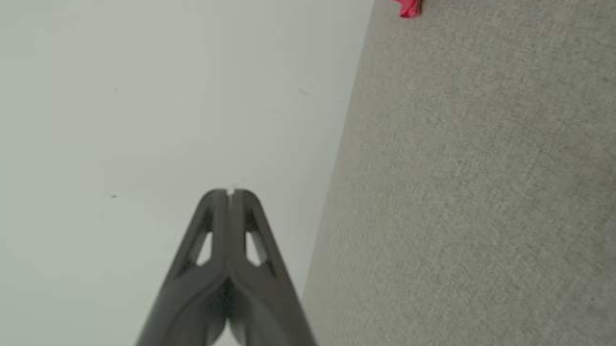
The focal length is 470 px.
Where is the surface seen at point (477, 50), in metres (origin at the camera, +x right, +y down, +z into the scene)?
(0.072, -0.053, 0.213)

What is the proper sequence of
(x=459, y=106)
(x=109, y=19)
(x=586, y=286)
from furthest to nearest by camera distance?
(x=109, y=19) → (x=459, y=106) → (x=586, y=286)

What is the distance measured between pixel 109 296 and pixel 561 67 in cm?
41.7

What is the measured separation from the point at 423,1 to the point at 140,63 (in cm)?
22.7

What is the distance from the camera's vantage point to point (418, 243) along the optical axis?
25.7cm

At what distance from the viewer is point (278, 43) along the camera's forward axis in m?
0.38

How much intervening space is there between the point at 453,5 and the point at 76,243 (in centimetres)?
36.8

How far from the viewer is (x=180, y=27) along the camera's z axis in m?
0.36

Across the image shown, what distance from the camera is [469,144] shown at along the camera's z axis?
0.714 ft

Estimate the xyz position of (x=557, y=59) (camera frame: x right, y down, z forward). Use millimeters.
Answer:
(83, -38, 169)

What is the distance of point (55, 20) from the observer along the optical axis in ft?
1.14

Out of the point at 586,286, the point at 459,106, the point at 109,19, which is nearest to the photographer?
the point at 586,286

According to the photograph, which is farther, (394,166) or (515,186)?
(394,166)

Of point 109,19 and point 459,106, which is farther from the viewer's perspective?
point 109,19

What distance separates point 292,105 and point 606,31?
267 mm

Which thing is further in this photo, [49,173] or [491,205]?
[49,173]

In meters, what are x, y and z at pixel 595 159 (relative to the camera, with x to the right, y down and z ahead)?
(0.086, -0.005, 0.157)

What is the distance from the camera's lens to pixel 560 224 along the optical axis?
17.0 centimetres

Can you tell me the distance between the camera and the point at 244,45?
37.5 centimetres

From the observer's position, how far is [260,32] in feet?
1.22

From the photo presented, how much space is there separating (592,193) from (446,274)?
0.09 metres

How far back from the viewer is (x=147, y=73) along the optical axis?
373 mm

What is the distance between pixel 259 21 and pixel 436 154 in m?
0.20
